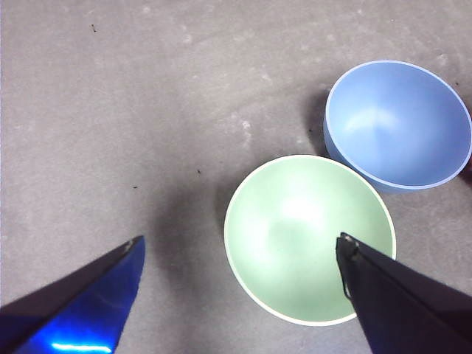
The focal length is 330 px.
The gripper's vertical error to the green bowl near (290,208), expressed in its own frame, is 9.1 cm down.
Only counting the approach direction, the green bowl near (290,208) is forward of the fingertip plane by 22.1 cm.
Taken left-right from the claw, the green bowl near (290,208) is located 5.5 cm to the right.
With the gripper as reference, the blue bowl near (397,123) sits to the right.
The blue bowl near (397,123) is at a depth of 41.3 cm.
